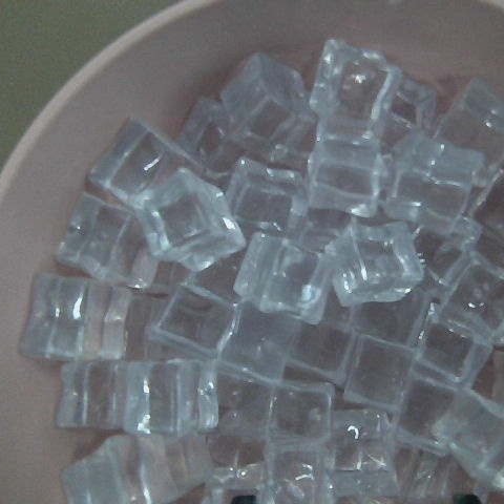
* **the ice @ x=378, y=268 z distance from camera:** 15.5 cm
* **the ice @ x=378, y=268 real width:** 2.6 cm
